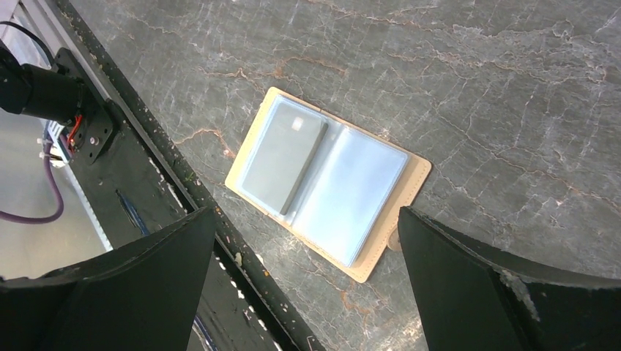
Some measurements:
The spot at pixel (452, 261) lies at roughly 9.3 centimetres from the camera.
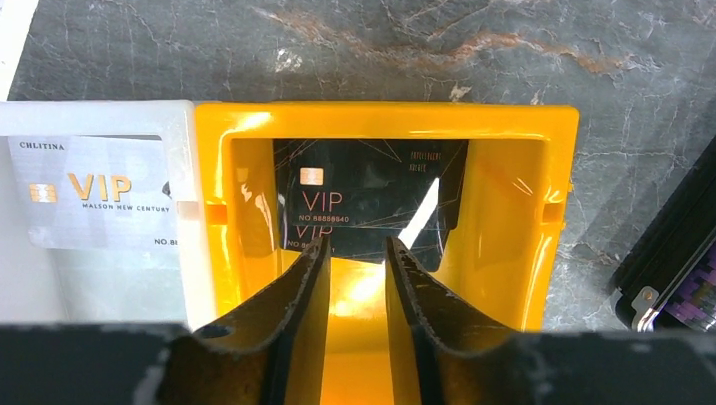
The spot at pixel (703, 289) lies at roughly 20.7 centimetres from the camera.
